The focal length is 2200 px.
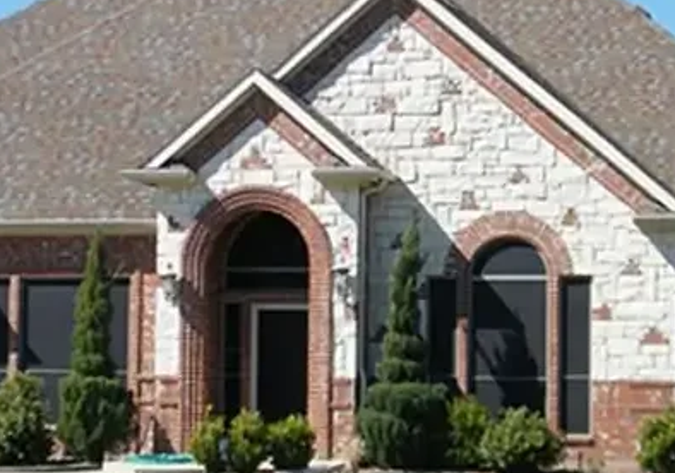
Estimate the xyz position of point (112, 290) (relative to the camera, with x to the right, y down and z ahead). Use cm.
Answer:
(-363, 87, 3546)

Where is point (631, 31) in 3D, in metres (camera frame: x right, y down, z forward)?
(5.35, -3.73, 39.97)

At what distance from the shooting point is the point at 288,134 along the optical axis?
3322 cm

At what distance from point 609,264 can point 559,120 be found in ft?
7.57

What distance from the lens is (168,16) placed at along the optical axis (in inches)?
1606

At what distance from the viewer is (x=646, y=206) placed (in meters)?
32.9

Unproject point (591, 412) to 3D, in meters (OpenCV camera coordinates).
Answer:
(3.86, 2.66, 33.39)

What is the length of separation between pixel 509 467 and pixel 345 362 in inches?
123

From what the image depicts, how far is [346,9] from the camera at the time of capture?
3408 centimetres

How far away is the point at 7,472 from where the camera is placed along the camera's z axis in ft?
105

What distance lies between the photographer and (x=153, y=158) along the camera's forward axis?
110ft

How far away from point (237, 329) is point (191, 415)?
5.94 ft

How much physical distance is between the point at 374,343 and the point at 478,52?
15.5 ft

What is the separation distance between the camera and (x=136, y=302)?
35.3m

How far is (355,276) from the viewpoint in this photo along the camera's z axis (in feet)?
109

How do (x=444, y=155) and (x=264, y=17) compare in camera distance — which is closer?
(x=444, y=155)

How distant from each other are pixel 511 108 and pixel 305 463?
21.1 feet

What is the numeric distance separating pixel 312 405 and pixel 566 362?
3.92 metres

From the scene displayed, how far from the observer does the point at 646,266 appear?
3309 cm

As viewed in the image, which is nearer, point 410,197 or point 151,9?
point 410,197
